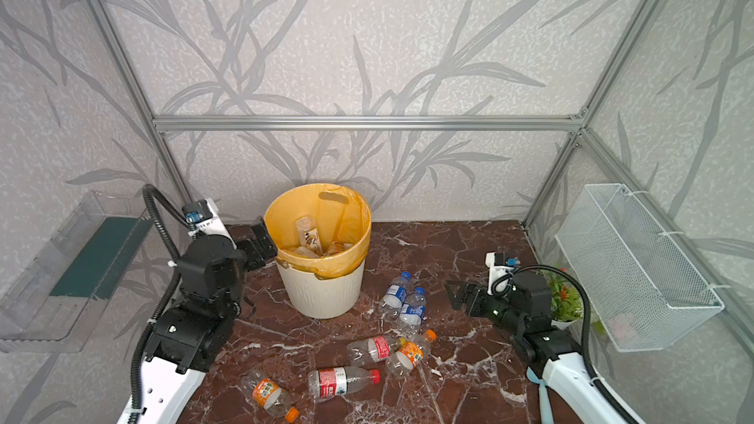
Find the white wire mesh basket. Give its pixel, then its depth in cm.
(655, 303), 61.9 cm
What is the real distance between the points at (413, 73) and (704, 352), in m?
0.86
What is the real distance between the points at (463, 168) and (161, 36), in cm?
89.1
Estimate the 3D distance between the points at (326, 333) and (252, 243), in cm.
47.9
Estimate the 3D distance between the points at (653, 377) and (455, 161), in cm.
73.6
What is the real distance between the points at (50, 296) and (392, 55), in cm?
90.2
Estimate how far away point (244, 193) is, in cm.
118.0
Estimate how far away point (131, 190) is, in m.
0.91
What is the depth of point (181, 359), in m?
0.42
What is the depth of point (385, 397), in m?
0.85
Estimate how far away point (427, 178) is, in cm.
113.8
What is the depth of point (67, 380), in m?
0.70
